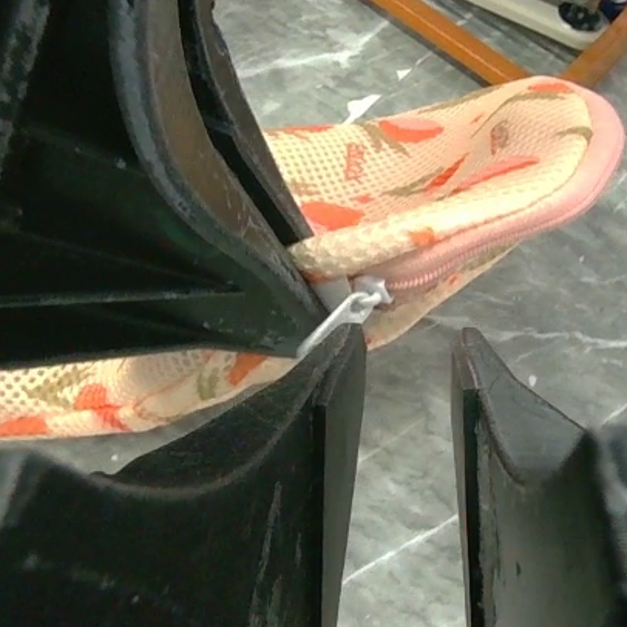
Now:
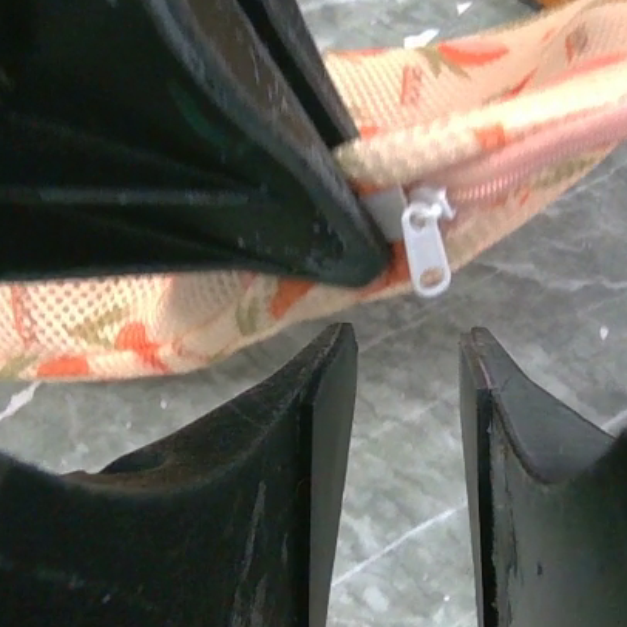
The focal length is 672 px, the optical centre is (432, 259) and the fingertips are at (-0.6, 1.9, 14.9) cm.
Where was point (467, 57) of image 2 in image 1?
[405, 134]
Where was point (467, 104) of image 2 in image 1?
[405, 187]
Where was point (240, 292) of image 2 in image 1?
[201, 363]
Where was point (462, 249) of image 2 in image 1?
[399, 324]
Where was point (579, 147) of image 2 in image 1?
[497, 244]
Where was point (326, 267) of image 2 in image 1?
[280, 343]
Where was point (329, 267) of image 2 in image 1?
[283, 343]
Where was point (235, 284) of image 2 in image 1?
[197, 356]
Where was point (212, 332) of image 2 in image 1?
[173, 397]
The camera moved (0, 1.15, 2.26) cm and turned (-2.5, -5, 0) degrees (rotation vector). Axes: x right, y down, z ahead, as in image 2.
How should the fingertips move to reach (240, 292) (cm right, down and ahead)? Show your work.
In image 1: (201, 363)
Lens distortion: small
With the camera's turn undone = (201, 363) rotated by (2.5, 5, 0) degrees = (266, 331)
Disparity in y = 331 − 292 = 39 px
Pixels from centre = 331 − 259 = 72 px
Depth = (focal length × move down − pixels from centre × move ahead) / disparity = (672 × 1.15 − 72 × 2.26) / 39 = (772.8 − 162.72) / 39 = 610.08 / 39 = 15.6 cm
Right of the camera = (x − centre x) × depth / focal length = (240 − 432) × 15.6 / 672 = -4.5 cm
Down from the camera = (y − centre y) × depth / focal length = (292 − 259) × 15.6 / 672 = 0.8 cm
From the fingertips = (right, down, depth) − fingertips = (-4.5, 0.8, 15.6) − (-0.6, 1.9, 14.9) = (-3.9, -1.1, 0.7) cm
Between the fingers? maybe
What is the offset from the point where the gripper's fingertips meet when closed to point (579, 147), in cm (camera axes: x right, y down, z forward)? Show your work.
In image 1: (497, 244)
Lens distortion: small
With the camera's turn undone = (497, 244) rotated by (2.5, 5, 0) degrees = (557, 214)
Disparity in y = 214 − 147 = 67 px
Pixels from centre = 214 − 259 = -45 px
Depth = (focal length × move down − pixels from centre × move ahead) / disparity = (672 × 1.15 − (-45) × 2.26) / 67 = (772.8 − (-101.7)) / 67 = 874.5 / 67 = 13.1 cm
Right of the camera = (x − centre x) × depth / focal length = (579 − 432) × 13.1 / 672 = 2.9 cm
Down from the camera = (y − centre y) × depth / focal length = (147 − 259) × 13.1 / 672 = -2.2 cm
From the fingertips = (right, down, depth) − fingertips = (2.9, -2.2, 13.1) − (-0.6, 1.9, 14.9) = (3.5, -4.1, -1.8) cm
Between the fingers? no
